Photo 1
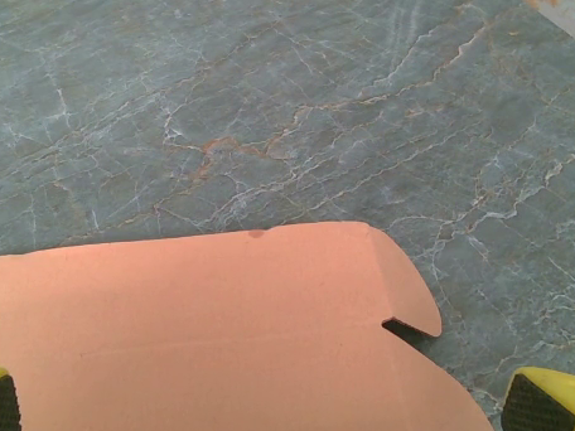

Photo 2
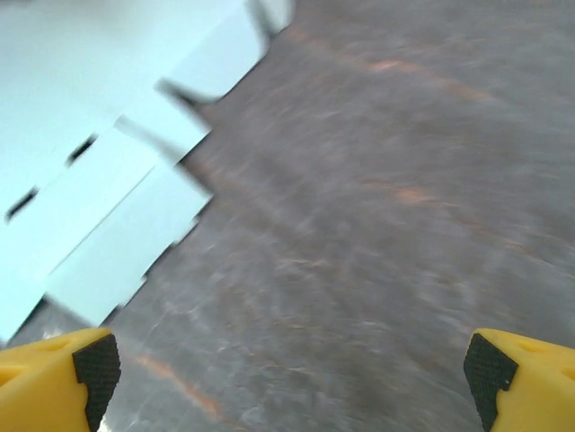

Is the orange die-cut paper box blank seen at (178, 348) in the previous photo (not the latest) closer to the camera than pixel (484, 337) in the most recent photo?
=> No.
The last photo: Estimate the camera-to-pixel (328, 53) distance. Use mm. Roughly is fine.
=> Roughly 278mm.
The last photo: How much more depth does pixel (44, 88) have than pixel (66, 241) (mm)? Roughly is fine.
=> Roughly 45mm.
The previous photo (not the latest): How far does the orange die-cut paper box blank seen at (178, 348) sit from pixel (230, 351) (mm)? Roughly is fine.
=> Roughly 16mm.
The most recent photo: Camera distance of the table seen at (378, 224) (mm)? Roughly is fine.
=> Roughly 218mm.
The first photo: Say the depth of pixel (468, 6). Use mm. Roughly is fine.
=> Roughly 297mm.
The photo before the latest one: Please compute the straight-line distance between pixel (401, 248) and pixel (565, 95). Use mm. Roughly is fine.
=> Roughly 129mm.
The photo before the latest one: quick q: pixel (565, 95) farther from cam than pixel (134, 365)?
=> Yes.
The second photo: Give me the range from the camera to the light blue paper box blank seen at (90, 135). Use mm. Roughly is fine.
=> Roughly 221mm.
